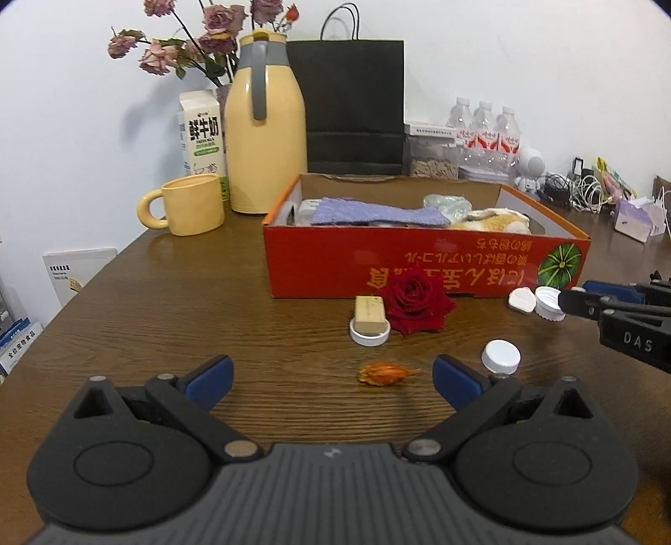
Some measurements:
### Would the white screw cap at (501, 356) be on the left or right hand side of a person looking over the camera's shoulder?
Right.

### If a zoomed-in crop is centered on the white screw cap at (501, 356) and I want it on the tan wooden block at (369, 314) instead, which way do I slide the crop, right or left?
Left.

### To bring the ribbed white bottle cap at (547, 304) into the middle of the view after focusing on the shallow white lid at (368, 339), should I tell the operator to pan right or left?
Right.

### To line the ribbed white bottle cap at (547, 304) up vertically with the shallow white lid at (368, 339) in the picture, must the ribbed white bottle cap at (547, 304) slide to the right?
No.

### Moving from the flat white flip lid at (522, 301) to the tan wooden block at (369, 314), does the horizontal pixel coordinate increase?
No.

